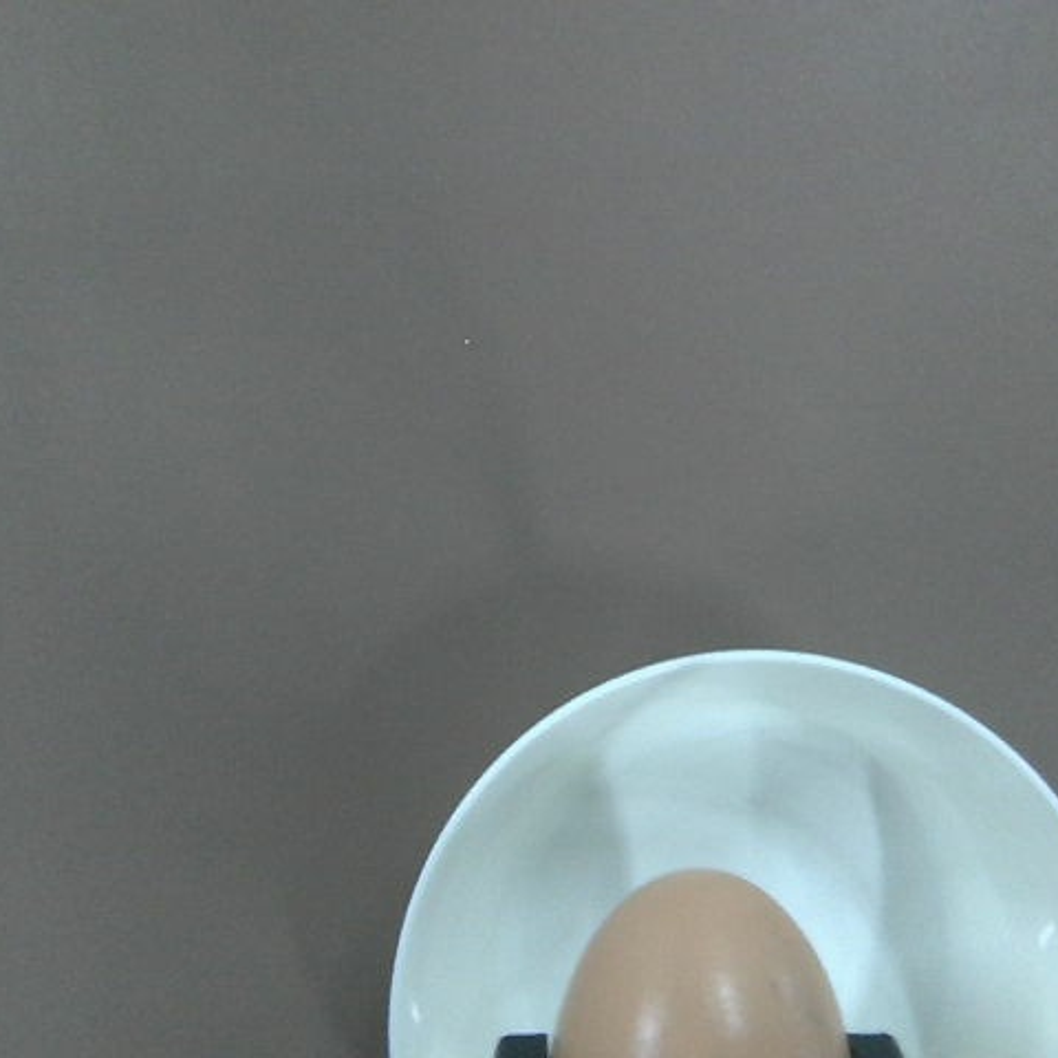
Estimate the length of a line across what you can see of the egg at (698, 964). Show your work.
Physical size ≈ 3.9 cm
Edge pixels: (578, 964), (821, 964)
Size in the image = 821 - 578 = 243 px
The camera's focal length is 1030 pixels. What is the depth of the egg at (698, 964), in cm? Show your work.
Distance from the camera = focal length × physical size / size in the image = 1030 × 3.9 / 243 = 16.5 cm
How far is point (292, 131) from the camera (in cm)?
23.4
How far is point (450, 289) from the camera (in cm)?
23.0
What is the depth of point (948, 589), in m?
0.22
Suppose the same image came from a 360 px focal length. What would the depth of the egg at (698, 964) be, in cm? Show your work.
Distance from the camera = focal length × physical size / size in the image = 360 × 3.9 / 243 = 5.8 cm
